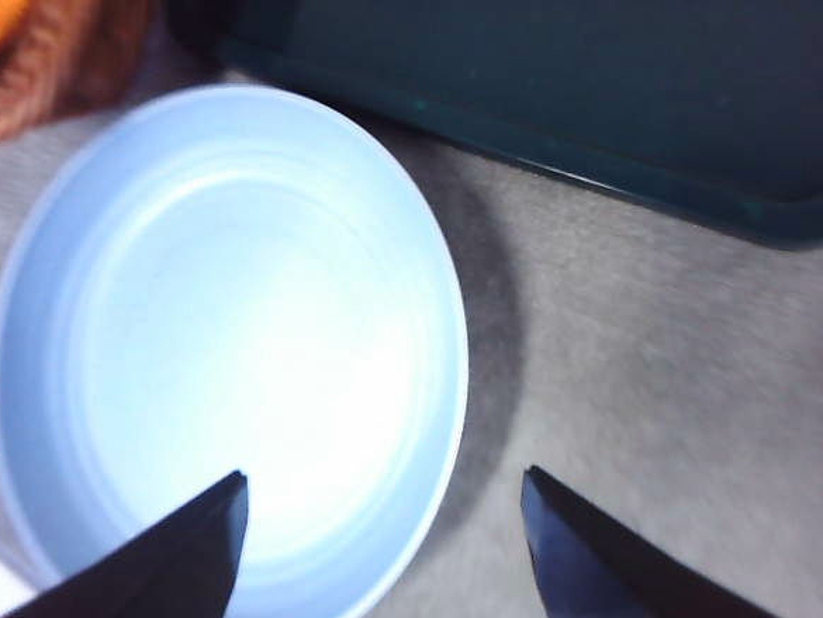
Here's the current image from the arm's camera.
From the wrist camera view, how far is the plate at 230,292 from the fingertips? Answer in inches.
5.7 inches
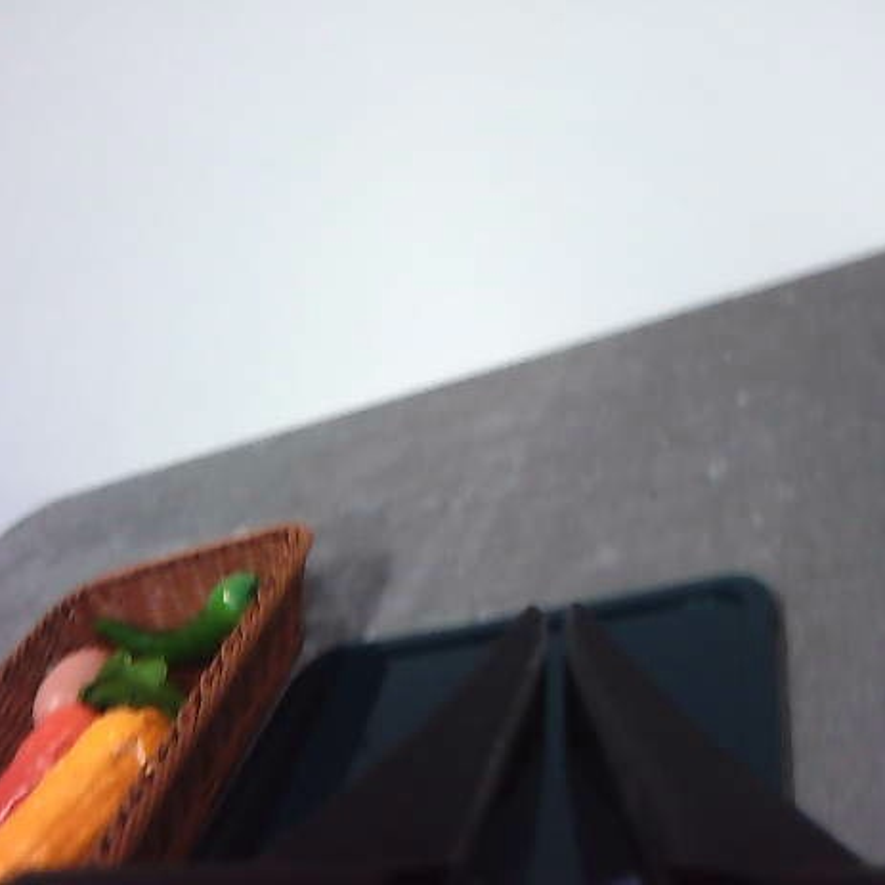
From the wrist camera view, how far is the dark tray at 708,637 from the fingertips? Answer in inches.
11.1 inches
